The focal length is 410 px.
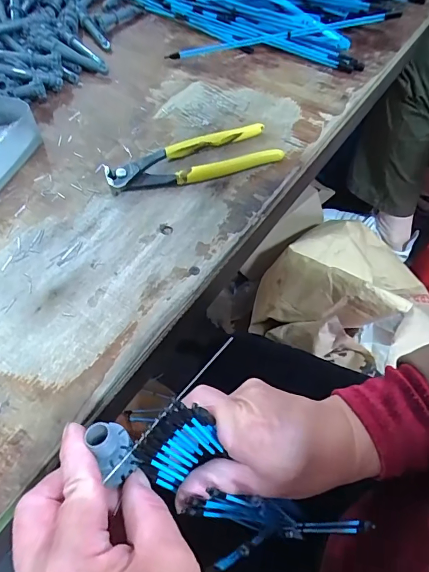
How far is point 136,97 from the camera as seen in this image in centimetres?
47.5

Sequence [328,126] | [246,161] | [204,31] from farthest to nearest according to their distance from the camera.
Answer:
1. [204,31]
2. [328,126]
3. [246,161]

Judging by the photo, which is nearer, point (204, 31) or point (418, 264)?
point (204, 31)

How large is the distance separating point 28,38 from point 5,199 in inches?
10.08

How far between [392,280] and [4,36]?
0.86m

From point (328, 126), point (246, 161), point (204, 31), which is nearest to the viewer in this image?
point (246, 161)

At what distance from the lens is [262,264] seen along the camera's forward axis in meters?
0.95

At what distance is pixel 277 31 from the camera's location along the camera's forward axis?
1.679 feet

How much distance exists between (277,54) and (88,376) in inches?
17.43

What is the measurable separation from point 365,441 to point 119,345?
0.17m

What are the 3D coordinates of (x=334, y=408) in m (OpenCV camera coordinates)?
(0.076, 0.078, 0.260)

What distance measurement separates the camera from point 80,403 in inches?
10.89

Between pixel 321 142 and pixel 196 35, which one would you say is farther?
pixel 196 35

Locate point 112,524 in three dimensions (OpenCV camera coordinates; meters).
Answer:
(-0.050, 0.116, 0.201)

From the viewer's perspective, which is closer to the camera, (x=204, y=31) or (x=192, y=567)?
(x=192, y=567)

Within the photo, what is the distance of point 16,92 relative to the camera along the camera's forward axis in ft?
1.46

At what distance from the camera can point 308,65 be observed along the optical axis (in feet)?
1.61

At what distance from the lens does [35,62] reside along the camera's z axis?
47.0 cm

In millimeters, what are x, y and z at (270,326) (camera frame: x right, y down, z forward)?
(103, 75, 762)

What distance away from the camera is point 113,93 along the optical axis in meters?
0.48

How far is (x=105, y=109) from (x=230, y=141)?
0.501 feet

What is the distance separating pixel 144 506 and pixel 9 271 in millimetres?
232

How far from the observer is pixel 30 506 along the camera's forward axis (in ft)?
0.60
